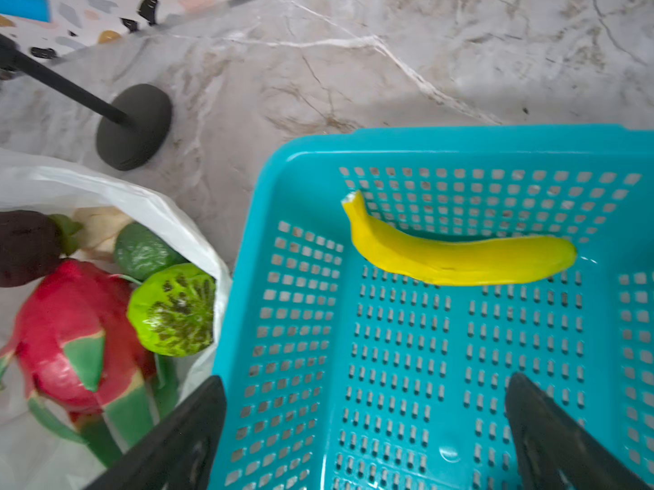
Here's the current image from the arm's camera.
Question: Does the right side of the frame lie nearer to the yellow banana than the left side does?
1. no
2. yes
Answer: 2.

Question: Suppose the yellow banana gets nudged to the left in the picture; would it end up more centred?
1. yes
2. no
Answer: 1.

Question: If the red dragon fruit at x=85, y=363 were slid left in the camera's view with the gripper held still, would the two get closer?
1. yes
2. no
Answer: 2.

